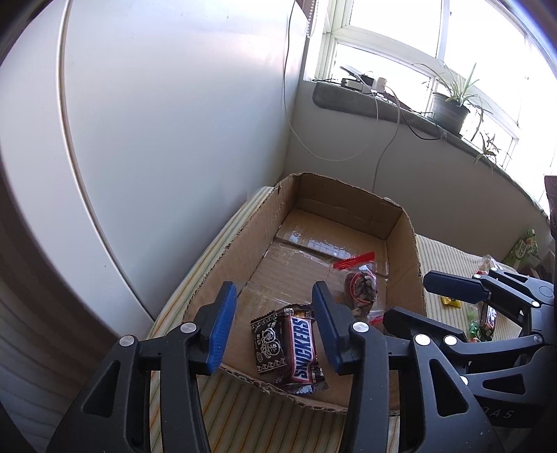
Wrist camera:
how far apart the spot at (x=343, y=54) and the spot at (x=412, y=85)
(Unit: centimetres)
approx. 47.4 centimetres
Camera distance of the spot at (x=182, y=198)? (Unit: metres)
approx. 0.200 metres
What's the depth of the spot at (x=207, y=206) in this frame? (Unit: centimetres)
approx. 26.1 centimetres
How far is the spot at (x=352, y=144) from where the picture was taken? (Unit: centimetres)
approx. 58.1 centimetres
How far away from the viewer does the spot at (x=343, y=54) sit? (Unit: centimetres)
approx. 93.4 centimetres
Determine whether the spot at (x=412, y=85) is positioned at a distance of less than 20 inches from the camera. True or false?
false
